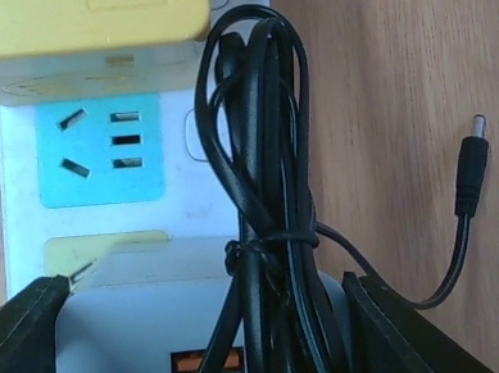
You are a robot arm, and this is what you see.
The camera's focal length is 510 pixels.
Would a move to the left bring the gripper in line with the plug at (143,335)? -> Yep
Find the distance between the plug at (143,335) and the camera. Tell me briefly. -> It's roughly 8.4 cm from the lens.
